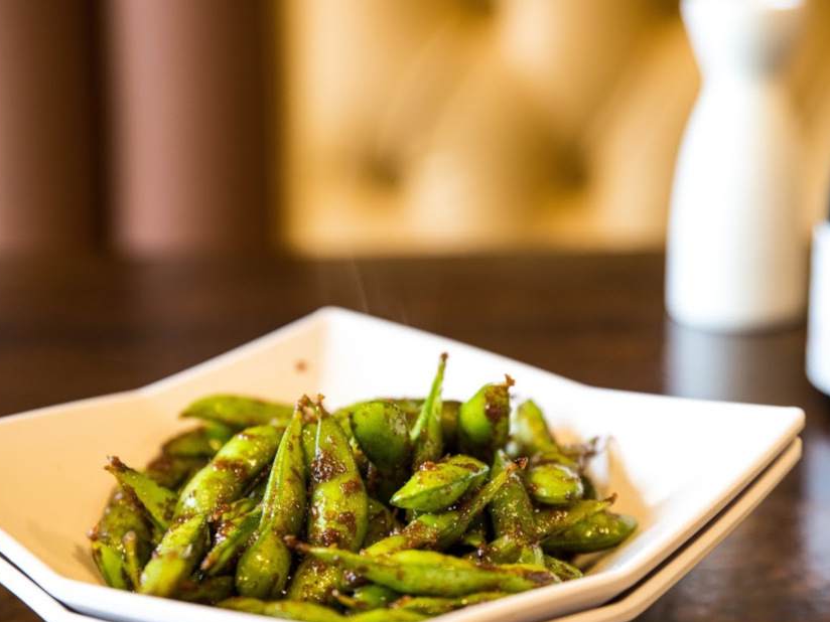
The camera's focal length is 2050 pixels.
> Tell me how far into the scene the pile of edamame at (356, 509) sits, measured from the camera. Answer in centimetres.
45.8cm.
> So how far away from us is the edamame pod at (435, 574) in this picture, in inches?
16.9in.
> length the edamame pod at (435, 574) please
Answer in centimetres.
5.3cm.
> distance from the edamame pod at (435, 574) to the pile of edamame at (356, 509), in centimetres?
3.5cm.
